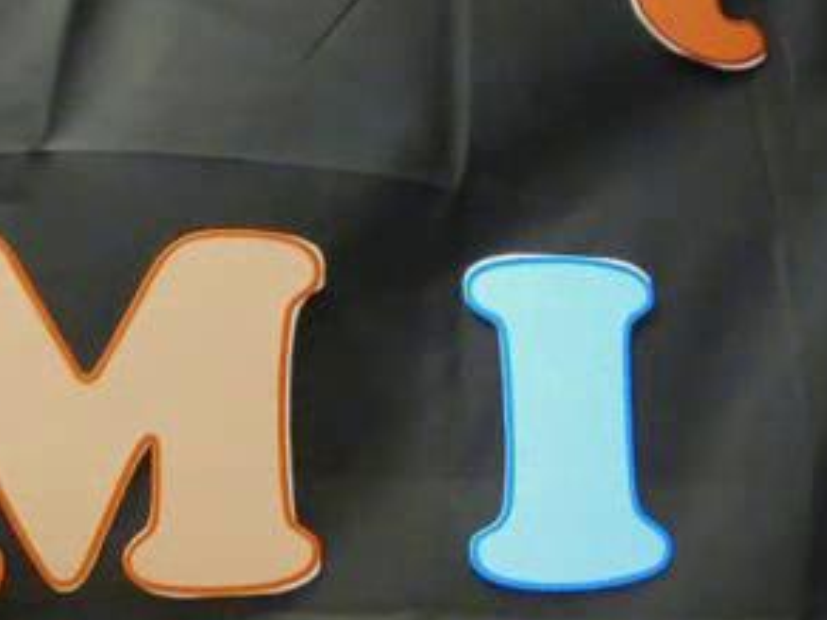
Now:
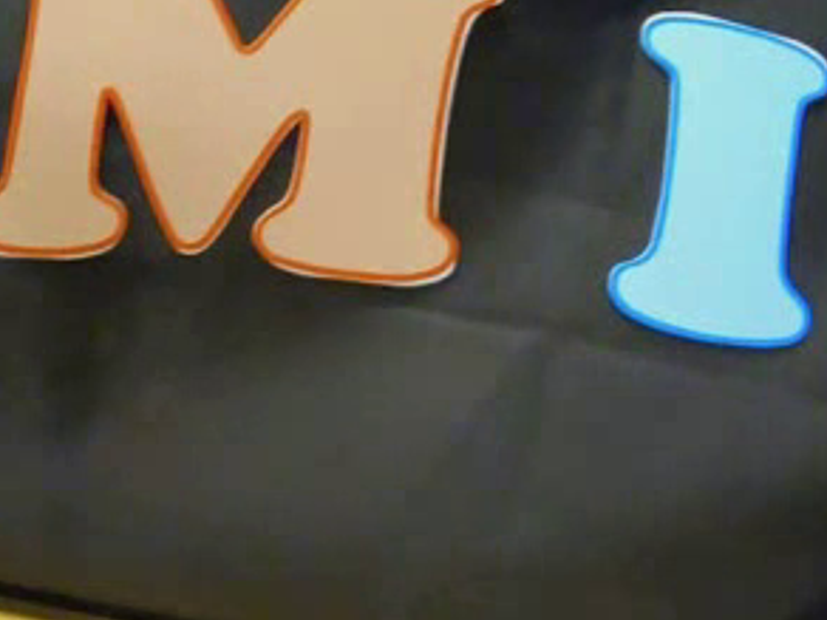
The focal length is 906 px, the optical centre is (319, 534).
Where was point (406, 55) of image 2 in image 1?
[240, 361]
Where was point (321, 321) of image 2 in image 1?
out of view
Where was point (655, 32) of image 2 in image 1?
[477, 283]
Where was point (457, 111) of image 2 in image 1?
[297, 410]
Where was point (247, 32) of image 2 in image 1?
[86, 359]
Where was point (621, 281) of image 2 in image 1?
[482, 550]
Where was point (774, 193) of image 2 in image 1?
[615, 426]
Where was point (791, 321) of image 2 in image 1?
[653, 551]
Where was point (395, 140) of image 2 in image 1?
[243, 451]
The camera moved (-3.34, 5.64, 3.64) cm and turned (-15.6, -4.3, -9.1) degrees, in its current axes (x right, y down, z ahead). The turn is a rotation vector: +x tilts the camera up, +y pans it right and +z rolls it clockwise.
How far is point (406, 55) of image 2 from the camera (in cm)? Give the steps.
Match in image 1: (240, 361)
Lens distortion: too large to triangulate
Depth ≈ 50.6 cm
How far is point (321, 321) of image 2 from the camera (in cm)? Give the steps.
Match in image 1: out of view, so can't triangulate
Depth ≈ 57.3 cm
